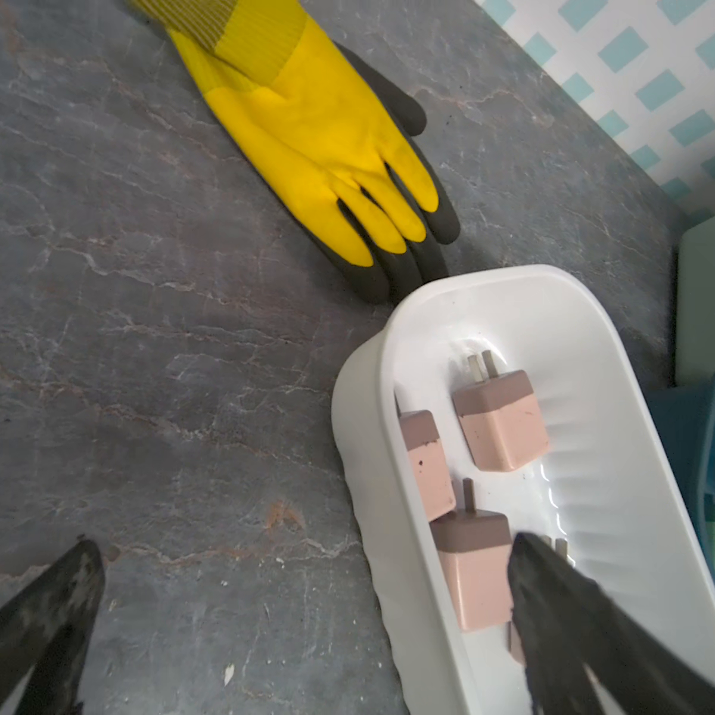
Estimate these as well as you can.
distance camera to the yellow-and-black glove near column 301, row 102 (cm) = 22.1
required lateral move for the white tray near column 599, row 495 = right
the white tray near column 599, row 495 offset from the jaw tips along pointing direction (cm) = 11.0
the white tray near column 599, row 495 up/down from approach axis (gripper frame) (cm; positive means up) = -8.9
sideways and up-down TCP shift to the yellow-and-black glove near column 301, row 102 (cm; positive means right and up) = (0.1, 10.2)
